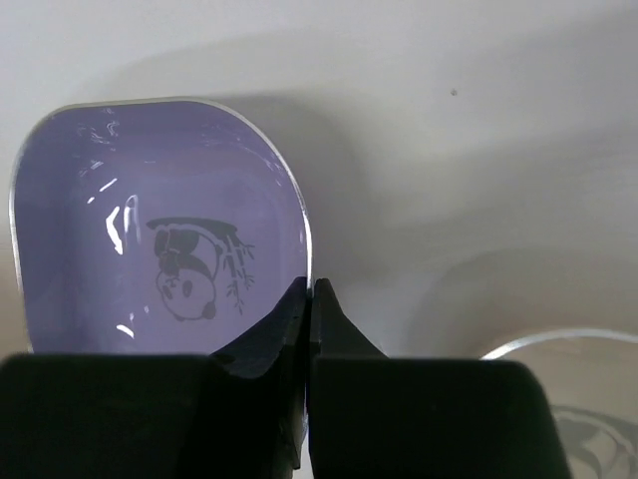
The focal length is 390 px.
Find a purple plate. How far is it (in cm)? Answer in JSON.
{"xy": [160, 229], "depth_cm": 17.4}
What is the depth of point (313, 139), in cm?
16.6
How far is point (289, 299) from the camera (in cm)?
11.5
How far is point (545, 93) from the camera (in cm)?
14.7
